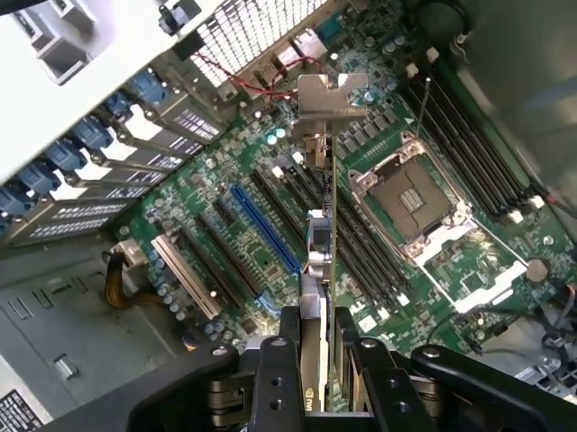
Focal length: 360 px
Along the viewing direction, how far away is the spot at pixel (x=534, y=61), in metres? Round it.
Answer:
Approximately 0.22 metres
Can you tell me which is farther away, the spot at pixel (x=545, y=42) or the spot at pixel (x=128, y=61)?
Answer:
The spot at pixel (x=545, y=42)
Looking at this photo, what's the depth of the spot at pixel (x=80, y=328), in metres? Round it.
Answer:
Approximately 0.23 metres
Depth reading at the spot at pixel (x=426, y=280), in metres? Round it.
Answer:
Approximately 0.31 metres
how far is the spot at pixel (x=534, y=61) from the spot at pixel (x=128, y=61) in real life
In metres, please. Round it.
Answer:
Approximately 0.23 metres
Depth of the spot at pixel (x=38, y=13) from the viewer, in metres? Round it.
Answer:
Approximately 0.32 metres
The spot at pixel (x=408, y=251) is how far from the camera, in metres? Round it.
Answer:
Approximately 0.30 metres
